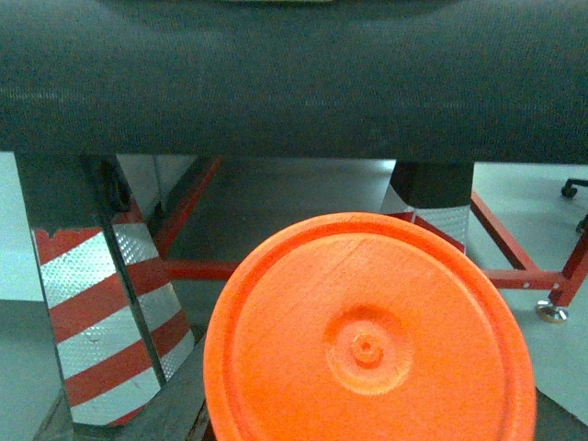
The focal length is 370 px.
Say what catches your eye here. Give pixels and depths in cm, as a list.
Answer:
- orange disc (367,335): 6.2 cm

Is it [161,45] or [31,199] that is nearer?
[161,45]

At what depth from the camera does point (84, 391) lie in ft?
2.11

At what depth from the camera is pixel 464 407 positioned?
0.197 feet

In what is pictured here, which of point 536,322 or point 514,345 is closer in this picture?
point 514,345

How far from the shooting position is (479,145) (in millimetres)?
193

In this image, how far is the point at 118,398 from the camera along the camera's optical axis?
65.6 centimetres

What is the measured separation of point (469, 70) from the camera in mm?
173

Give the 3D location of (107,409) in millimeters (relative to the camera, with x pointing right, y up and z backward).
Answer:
(-349, -321, -667)

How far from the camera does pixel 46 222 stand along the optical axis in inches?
20.33

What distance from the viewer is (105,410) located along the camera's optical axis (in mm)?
666

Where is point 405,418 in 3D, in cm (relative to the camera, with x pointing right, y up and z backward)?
(1.7, -3.0, -6.0)

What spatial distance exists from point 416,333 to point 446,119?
149 millimetres

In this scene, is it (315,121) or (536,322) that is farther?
(536,322)

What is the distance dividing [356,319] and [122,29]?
0.19 metres

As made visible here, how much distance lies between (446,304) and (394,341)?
0.42 inches

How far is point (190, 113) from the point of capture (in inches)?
7.67

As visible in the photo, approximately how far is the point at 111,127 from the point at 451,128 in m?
0.18
